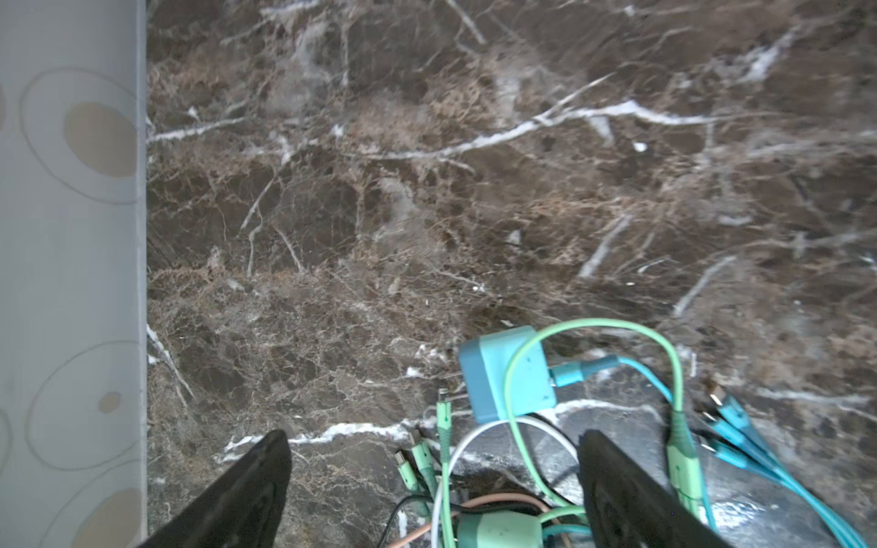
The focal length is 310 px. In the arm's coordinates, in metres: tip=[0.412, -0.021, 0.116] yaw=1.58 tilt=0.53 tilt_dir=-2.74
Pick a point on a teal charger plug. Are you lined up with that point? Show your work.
Teal charger plug: at (485, 352)
Going straight down, the gripper lands at: (462, 373)
Error right in the image: about 0.013 m
Error up in the image: about 0.012 m
Image right, in the arm's axes = (cos(yaw), sin(yaw)) = (cos(1.58), sin(1.58)) = (-0.009, 1.000)
Image up, in the arm's axes = (-sin(yaw), cos(yaw)) = (-1.000, -0.009)
Move = error right * image right + error up * image up = 0.013 * (-0.009, 1.000) + 0.012 * (-1.000, -0.009) = (-0.012, 0.013) m
Goal = tip + move = (0.412, -0.021) + (-0.012, 0.013) = (0.400, -0.008) m
Distance to move = sqrt((-0.012)^2 + 0.013^2) = 0.018 m
Lined up (within 0.02 m)? 0.018 < 0.02, so yes
